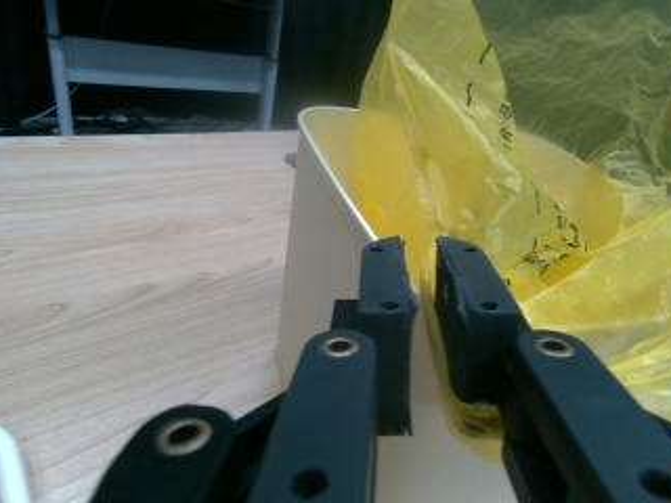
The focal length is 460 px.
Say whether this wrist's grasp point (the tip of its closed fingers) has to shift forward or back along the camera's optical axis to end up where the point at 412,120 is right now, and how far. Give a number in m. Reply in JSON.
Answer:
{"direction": "forward", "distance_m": 0.049}

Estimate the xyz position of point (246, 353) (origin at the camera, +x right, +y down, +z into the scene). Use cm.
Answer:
(-5.2, 6.0, 27.4)

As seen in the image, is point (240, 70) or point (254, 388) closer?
point (254, 388)

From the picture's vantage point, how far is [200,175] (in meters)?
0.439

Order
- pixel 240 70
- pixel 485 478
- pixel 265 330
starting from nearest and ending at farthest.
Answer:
pixel 485 478 → pixel 265 330 → pixel 240 70

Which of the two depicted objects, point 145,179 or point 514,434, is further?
point 145,179

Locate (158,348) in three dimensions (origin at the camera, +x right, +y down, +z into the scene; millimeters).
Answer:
(-99, 55, 264)

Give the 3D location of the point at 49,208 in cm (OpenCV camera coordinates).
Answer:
(-20.9, -3.2, 35.1)

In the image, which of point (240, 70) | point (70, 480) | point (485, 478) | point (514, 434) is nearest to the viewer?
point (514, 434)

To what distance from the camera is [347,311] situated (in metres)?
0.087

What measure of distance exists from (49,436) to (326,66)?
2252mm

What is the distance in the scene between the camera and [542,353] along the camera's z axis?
0.065 m

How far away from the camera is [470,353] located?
7.5cm

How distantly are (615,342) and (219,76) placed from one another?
6.358ft

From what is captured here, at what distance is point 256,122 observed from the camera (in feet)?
6.625

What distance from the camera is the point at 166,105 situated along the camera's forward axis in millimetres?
2061

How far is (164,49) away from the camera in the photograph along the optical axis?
172.9 centimetres

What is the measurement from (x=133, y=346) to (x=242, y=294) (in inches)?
3.01

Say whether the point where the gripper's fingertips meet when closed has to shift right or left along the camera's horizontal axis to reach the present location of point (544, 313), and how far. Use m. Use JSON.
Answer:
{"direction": "right", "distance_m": 0.049}

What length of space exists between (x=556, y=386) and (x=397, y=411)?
0.098ft

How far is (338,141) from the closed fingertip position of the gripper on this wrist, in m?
0.116

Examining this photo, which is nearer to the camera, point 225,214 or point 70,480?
point 70,480

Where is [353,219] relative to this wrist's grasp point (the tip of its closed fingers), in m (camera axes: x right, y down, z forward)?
(-0.014, -0.017, 0.015)

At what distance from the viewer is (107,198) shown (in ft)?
1.235

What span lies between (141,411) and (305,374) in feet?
0.657

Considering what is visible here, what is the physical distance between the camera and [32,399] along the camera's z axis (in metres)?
0.227

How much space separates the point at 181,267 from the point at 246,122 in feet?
6.583
